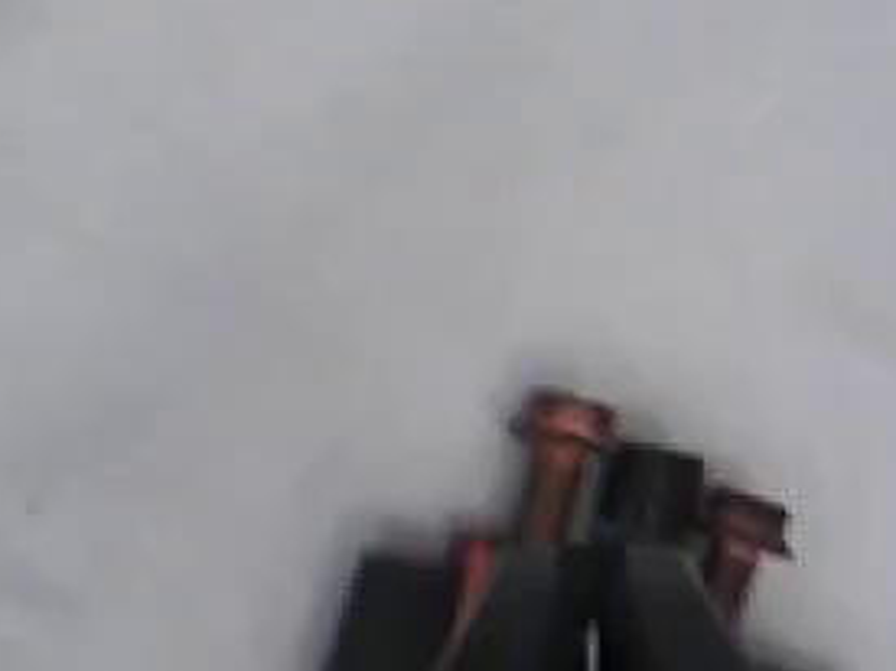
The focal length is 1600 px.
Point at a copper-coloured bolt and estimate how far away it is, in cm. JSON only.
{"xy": [751, 532], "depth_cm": 28.9}
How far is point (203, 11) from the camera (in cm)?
25.9
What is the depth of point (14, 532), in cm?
24.8
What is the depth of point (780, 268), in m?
0.31
